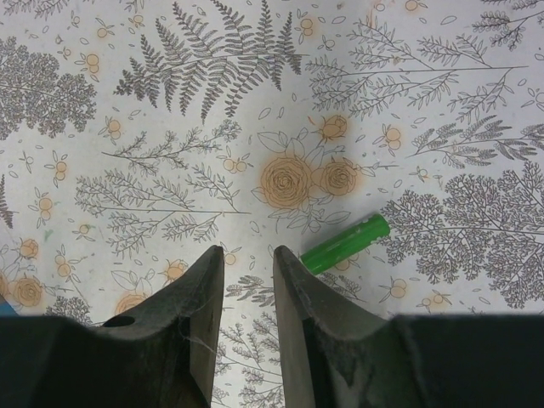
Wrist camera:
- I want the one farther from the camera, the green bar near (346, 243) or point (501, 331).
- The green bar near (346, 243).
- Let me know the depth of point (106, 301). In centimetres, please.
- 31.2 cm.
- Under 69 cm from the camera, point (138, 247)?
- Yes.
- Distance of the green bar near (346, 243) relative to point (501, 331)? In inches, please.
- 9.7 in.
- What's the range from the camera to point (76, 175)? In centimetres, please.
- 31.1 cm.
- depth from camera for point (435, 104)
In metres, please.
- 0.284 m.
